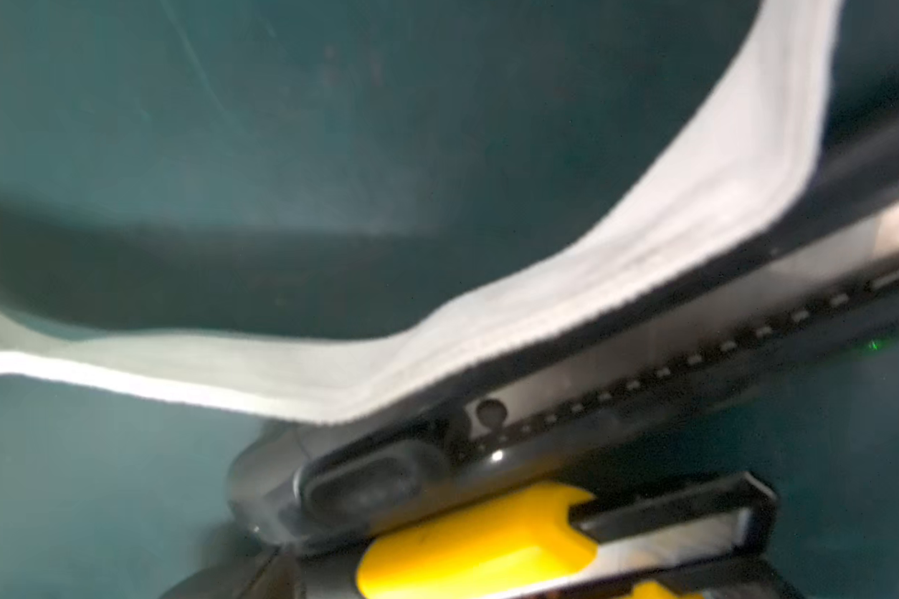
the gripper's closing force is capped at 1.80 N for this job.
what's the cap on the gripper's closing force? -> the closing force is capped at 1.80 N.
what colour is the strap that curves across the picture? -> the strap is white.
Report fingertip-to-grey knife at pixel (x=726, y=340) range. Answer in cm. Round it. Number only. -> 6
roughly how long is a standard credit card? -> about 8.6 cm
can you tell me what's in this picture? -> a white fabric-like band curves over a dark utility knife on a dark teal surface, with a black and yellow tool beside it at the bottom.
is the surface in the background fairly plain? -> yes, it's mostly a plain surface with a few faint marks.
